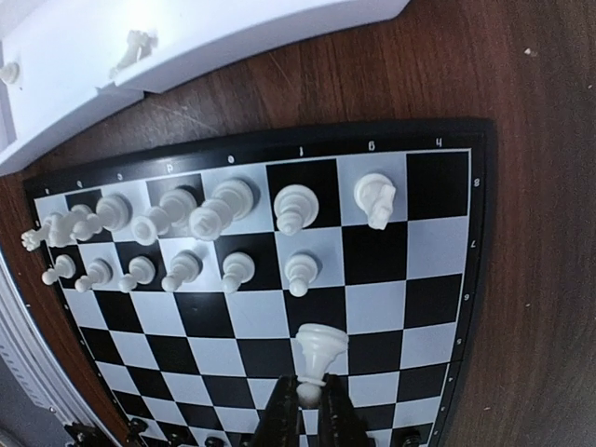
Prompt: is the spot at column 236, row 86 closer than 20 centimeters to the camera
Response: yes

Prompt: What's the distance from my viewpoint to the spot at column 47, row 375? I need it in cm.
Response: 23

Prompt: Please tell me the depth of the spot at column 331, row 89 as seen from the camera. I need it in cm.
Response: 14

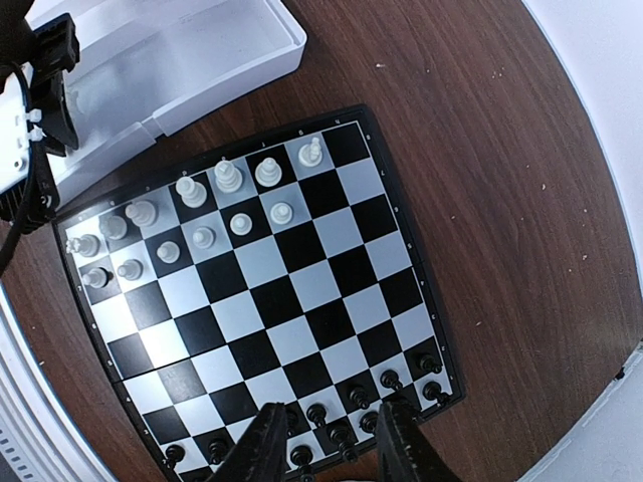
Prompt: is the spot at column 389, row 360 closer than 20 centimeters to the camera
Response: no

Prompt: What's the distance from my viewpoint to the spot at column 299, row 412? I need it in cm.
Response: 25

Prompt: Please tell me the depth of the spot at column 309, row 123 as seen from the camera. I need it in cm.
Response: 26

